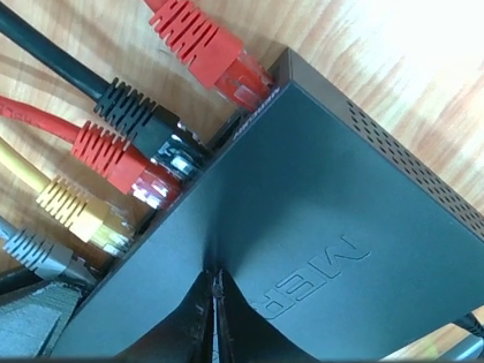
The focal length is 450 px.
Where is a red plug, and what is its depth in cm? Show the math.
Position in the image: (110, 153)
Edge pixels: (80, 132), (171, 201)
Size in the image = sqrt((171 - 80)**2 + (201 - 132)**2) = 114 px
Real size ~ 3.4 cm
Depth = focal length * real size / size in the image = 450 * 3.4 / 114 = 13.4 cm
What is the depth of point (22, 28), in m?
0.12
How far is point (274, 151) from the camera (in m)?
0.12
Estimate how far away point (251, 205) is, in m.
0.13
